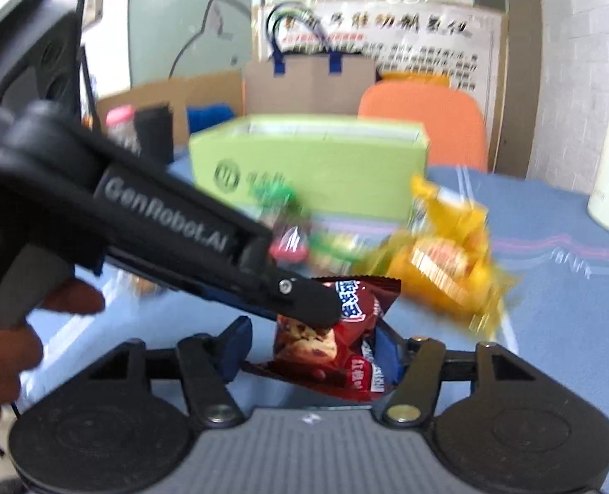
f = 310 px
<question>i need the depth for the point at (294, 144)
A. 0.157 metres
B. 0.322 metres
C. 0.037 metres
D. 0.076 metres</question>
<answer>B.</answer>
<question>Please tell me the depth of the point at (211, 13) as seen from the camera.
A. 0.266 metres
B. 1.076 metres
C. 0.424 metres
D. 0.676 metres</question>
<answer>B.</answer>
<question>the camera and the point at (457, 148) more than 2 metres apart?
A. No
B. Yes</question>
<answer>A.</answer>
